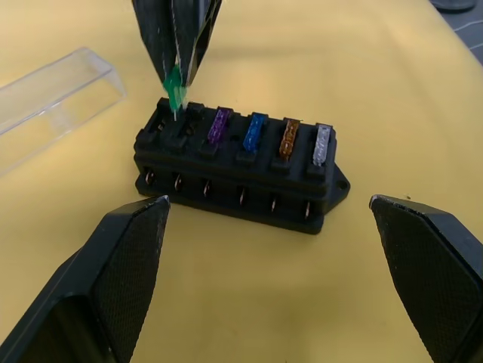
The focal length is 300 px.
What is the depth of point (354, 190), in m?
0.163
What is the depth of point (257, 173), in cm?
13.8
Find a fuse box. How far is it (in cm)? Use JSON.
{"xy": [239, 168], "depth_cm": 14.0}
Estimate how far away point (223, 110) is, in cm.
15.6
